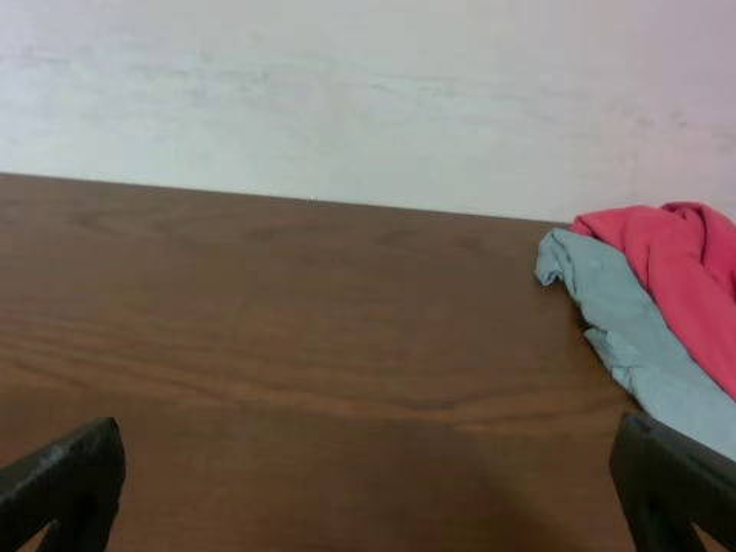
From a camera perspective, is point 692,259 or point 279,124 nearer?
point 692,259

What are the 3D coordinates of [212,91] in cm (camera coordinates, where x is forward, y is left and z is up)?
(55.3, 17.4, 20.7)

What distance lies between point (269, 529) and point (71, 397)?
6.33 inches

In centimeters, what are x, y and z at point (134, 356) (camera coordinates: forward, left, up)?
(35.2, 16.7, -5.7)

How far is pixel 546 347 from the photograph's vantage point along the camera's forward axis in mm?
399

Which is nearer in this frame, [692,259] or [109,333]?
[109,333]

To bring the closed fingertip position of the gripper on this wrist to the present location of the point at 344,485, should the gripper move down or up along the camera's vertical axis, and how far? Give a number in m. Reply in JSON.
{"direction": "down", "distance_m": 0.082}

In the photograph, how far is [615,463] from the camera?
94 mm

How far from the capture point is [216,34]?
52.3 centimetres

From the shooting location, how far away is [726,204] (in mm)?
576

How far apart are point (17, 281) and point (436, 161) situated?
43.1 centimetres

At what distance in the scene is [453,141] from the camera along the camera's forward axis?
0.562m

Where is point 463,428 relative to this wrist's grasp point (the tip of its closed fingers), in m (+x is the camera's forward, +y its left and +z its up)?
(0.225, -0.062, -0.063)

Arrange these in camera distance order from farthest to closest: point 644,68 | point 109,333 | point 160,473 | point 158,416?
1. point 644,68
2. point 109,333
3. point 158,416
4. point 160,473

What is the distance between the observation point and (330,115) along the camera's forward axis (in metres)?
0.558

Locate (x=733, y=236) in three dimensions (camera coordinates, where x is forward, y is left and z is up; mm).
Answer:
(498, -367, 39)

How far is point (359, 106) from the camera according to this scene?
55.0 centimetres

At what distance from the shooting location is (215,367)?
35.0 centimetres

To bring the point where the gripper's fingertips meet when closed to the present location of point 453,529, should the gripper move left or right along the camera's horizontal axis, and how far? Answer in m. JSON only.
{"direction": "right", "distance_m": 0.046}

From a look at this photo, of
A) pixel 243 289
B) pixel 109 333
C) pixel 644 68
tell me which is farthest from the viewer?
pixel 644 68

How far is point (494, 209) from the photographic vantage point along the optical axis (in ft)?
1.965

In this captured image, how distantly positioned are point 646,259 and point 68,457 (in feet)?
1.633

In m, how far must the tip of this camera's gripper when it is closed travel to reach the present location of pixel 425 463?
0.217

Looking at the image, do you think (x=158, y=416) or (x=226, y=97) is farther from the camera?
(x=226, y=97)

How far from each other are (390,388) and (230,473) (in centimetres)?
11.9

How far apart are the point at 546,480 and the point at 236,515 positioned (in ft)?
0.578

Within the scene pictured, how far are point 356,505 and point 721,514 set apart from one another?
22.8cm
